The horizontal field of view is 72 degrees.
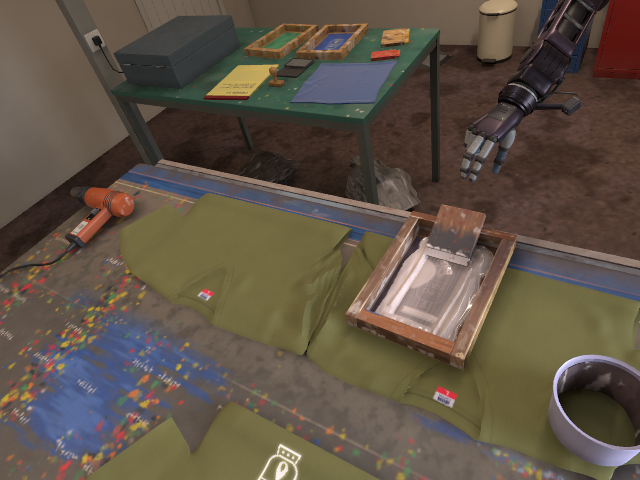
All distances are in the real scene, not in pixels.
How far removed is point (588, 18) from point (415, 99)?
240.9 centimetres

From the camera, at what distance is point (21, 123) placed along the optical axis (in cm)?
288.3

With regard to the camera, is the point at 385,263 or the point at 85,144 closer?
the point at 385,263

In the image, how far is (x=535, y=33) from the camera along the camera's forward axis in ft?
10.74

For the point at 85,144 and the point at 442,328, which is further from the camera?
the point at 85,144

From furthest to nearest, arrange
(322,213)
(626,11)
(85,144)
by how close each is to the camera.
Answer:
(85,144)
(626,11)
(322,213)

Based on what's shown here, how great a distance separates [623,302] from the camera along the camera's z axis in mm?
747

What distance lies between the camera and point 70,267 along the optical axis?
1.12 m

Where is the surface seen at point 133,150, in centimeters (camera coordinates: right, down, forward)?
(-141.2, -67.7, 336.0)

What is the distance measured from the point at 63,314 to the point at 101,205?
33.4cm

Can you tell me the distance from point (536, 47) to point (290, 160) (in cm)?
197.9

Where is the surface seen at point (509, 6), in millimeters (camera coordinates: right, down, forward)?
(1286, -1585, 3014)

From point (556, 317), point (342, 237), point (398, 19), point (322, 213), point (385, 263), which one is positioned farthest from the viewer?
point (398, 19)

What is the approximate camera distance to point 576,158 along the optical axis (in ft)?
7.68

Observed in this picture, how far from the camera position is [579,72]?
9.681 ft

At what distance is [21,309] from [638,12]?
327.0cm

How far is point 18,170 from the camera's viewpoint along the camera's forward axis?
2.93 metres

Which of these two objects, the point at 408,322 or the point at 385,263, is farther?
the point at 385,263

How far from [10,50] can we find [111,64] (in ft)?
3.12

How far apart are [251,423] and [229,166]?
240.6cm

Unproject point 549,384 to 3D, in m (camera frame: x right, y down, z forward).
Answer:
(0.349, 0.220, 0.676)

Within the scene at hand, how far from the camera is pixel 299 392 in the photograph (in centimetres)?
75.7

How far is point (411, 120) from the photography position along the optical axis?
291.9 cm
